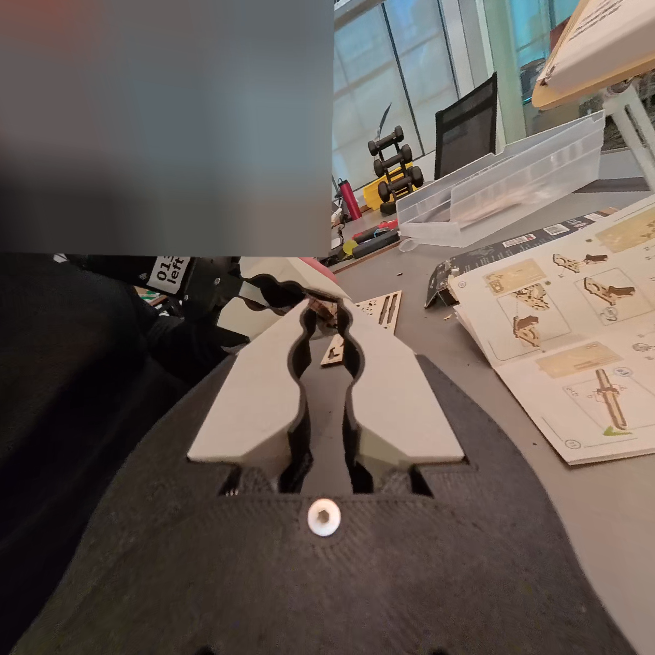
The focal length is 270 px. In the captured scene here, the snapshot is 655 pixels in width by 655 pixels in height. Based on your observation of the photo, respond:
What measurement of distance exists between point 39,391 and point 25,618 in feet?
0.41

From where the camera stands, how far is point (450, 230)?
0.47 m

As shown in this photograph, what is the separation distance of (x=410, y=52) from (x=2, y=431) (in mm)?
5860

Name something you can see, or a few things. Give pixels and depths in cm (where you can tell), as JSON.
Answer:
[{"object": "open instruction booklet", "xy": [567, 336], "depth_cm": 20.7}, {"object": "dark box", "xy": [496, 248], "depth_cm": 34.5}, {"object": "clear plastic tray", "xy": [514, 191]}, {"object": "grey table", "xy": [587, 515], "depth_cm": 12.4}]

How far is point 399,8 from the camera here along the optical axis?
385.8 centimetres

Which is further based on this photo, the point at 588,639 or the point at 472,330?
the point at 472,330

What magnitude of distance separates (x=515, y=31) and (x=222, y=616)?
609.2 cm

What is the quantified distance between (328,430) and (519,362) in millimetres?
163

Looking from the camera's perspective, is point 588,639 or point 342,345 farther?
point 342,345

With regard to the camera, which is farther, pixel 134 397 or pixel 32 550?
pixel 134 397

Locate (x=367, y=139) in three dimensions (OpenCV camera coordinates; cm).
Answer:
(65.7, -311.7, 454.5)

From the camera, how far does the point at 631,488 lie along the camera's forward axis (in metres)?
0.13

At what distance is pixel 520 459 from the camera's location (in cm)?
6.3

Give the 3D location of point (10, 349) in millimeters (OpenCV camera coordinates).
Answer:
(-205, 14, 177)

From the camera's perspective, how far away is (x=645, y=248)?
0.676 feet

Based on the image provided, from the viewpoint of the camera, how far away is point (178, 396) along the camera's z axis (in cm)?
28.8

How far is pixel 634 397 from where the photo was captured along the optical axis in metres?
0.16

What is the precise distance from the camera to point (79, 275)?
0.776 feet
